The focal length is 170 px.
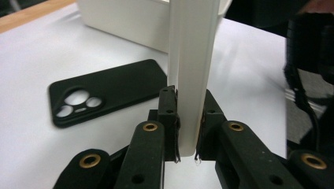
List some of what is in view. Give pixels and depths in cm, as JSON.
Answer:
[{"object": "black case", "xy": [107, 90], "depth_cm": 23.6}]

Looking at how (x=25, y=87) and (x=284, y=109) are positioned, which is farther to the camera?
(x=284, y=109)

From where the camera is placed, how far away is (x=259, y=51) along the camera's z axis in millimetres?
367

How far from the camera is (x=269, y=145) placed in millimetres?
219

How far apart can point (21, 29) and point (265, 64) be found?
479 mm

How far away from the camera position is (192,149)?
0.271ft

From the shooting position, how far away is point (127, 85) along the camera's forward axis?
0.247 m

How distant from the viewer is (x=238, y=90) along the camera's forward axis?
0.918 ft

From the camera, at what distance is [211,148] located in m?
0.078

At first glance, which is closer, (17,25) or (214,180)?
(214,180)

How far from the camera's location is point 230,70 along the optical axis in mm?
311

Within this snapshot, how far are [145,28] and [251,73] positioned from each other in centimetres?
20.6

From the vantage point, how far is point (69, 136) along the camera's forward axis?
199 mm

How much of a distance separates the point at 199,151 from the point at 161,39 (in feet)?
0.830

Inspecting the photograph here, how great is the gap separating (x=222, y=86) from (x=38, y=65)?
29.6 cm

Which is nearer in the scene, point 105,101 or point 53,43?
point 105,101

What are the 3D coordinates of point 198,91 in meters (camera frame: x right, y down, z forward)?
(0.013, -0.001, 0.070)

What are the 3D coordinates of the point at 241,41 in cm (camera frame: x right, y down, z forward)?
(16.8, -12.1, 38.5)
